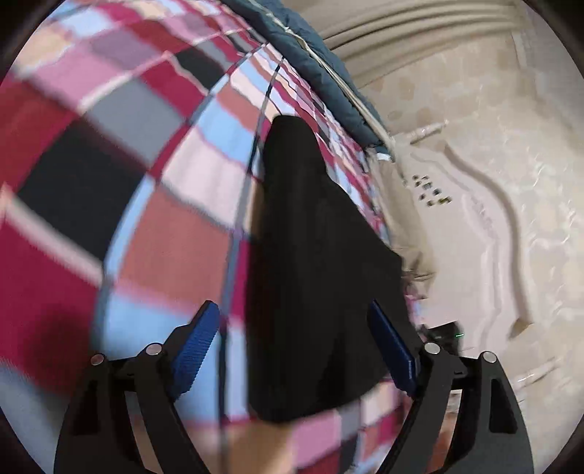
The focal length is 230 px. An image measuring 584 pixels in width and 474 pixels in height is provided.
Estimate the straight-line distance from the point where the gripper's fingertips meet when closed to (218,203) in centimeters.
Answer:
7.8

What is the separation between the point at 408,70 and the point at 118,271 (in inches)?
68.04

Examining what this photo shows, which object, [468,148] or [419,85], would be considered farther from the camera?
[419,85]

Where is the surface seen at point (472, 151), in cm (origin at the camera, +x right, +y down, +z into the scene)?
(104.8, -53.5, 88.8)

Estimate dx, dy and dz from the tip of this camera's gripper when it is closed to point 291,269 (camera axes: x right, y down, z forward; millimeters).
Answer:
(0, -19, 10)

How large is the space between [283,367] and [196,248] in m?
0.086

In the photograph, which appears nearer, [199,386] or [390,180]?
[199,386]

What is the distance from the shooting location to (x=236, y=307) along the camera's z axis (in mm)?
125

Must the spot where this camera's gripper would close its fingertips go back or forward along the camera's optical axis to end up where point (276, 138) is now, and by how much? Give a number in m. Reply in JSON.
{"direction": "forward", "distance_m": 0.078}

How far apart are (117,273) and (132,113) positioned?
0.322 ft

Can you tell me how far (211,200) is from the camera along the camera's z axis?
135mm

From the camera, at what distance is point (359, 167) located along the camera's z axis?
26.30 inches

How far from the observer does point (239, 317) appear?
0.124m

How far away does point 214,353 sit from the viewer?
100 mm

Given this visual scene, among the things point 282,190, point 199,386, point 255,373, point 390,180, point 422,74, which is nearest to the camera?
point 199,386

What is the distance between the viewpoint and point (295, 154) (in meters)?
0.196

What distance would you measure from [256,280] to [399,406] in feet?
1.411

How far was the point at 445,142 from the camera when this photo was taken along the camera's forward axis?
100.9 centimetres

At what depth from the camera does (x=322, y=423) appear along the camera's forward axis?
145mm

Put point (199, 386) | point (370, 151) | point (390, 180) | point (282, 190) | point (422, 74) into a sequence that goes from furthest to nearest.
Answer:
point (422, 74), point (370, 151), point (390, 180), point (282, 190), point (199, 386)

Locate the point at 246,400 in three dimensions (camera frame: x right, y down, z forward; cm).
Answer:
(-2.6, 8.9, 10.3)

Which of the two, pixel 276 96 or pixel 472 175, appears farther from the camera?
pixel 472 175

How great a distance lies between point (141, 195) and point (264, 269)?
0.089 metres

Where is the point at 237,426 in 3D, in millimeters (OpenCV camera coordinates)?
(-30, 100, 90)

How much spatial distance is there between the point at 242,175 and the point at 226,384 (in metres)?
0.148

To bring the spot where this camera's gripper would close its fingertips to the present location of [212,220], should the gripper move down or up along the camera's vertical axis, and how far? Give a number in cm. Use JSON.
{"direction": "up", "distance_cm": 4.9}

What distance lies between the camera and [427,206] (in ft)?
3.136
